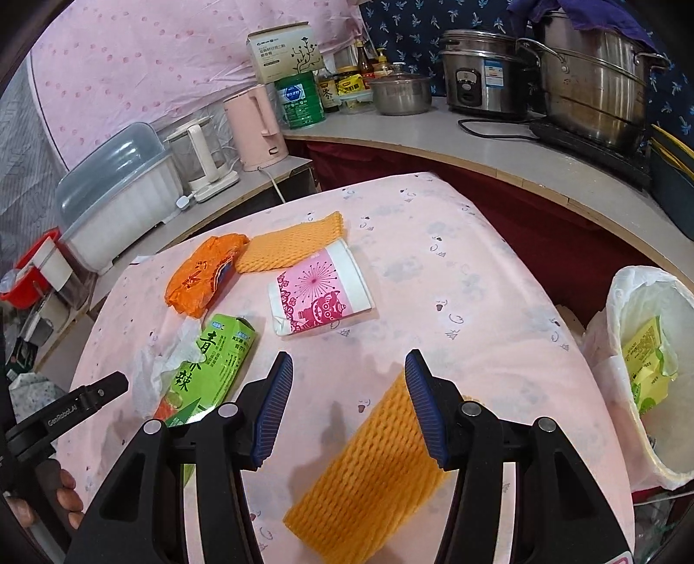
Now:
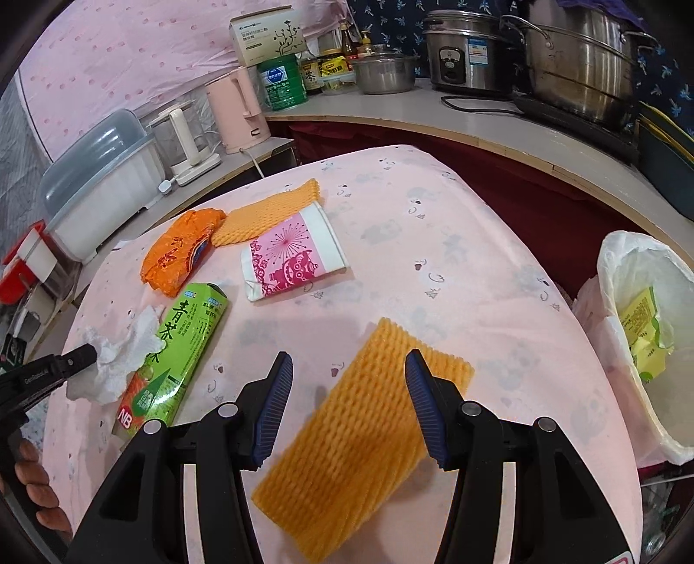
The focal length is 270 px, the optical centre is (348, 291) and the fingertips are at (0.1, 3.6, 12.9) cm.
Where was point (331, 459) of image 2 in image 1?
[359, 487]
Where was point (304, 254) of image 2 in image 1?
[333, 294]
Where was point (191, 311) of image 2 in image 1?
[219, 343]
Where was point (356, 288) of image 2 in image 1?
[381, 327]
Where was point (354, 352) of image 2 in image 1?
[380, 392]
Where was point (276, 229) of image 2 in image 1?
[304, 265]
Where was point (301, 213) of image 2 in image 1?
[327, 250]
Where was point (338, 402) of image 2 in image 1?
[367, 437]
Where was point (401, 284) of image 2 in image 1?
[423, 324]
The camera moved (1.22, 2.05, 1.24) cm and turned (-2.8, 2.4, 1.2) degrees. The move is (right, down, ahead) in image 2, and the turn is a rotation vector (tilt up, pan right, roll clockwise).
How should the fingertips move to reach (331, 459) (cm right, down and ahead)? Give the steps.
In image 1: (359, 487)
Lens distortion: too large to triangulate
Depth by eye: about 12.0 cm
Right of the camera: about -0.9 cm
Down from the camera: about 8.7 cm
From the fingertips = (right, down, depth) - fingertips = (-0.9, 8.7, 12.0) - (0.1, 3.6, 12.9) = (-1.0, 5.1, -0.9) cm
Between the fingers? no
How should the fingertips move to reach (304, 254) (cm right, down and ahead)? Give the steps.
In image 1: (333, 294)
Lens distortion: small
With the camera's turn undone = (333, 294) rotated by (2.8, -2.4, -1.2) degrees = (322, 281)
Disparity in y = 281 - 254 = 27 px
Pixels from centre = 281 - 291 = -10 px
Depth = (focal length * move down - pixels from centre * move ahead) / disparity = (270 * 2.05 - (-10) * 1.24) / 27 = (553.5 - (-12.4)) / 27 = 565.9 / 27 = 21.0 cm
Right of the camera = (x - centre x) * depth / focal length = (304 - 348) * 21.0 / 270 = -3.4 cm
Down from the camera = (y - centre y) * depth / focal length = (254 - 291) * 21.0 / 270 = -2.9 cm
From the fingertips = (right, down, depth) - fingertips = (-3.4, -2.9, 21.0) - (0.1, 3.6, 12.9) = (-3.5, -6.5, 8.1) cm
Between the fingers? no
